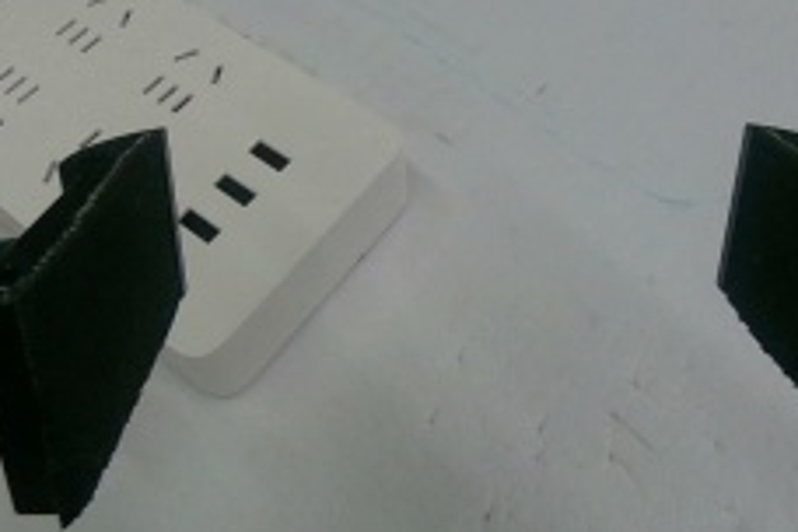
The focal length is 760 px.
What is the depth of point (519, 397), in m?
0.201
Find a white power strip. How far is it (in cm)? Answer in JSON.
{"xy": [19, 50], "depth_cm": 23.8}
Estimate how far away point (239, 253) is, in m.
0.195
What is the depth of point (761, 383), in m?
0.200
